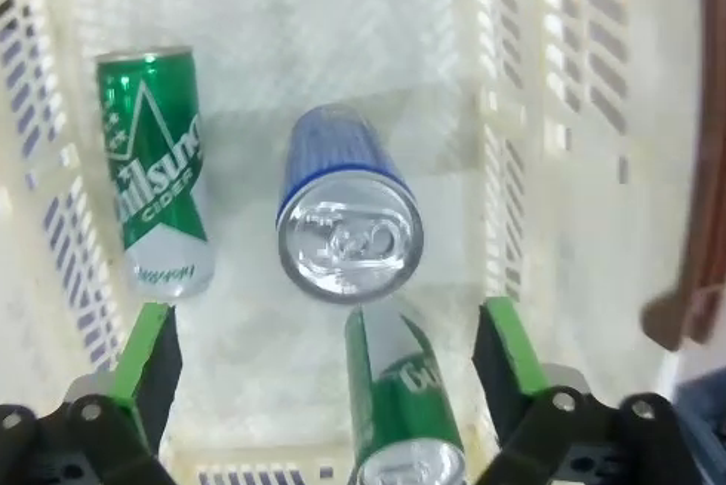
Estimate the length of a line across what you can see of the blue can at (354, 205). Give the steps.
Real size: about 4.6 cm
Edge pixels: (280, 205), (415, 205)
Size in the image = 415 - 280 = 135 px
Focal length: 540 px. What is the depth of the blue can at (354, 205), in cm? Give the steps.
Depth = focal length * real size / size in the image = 540 * 4.6 / 135 = 18.4 cm
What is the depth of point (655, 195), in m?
0.126
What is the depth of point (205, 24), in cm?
28.4
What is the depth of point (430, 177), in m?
0.310
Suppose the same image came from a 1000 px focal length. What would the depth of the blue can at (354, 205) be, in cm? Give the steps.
Depth = focal length * real size / size in the image = 1000 * 4.6 / 135 = 34.1 cm
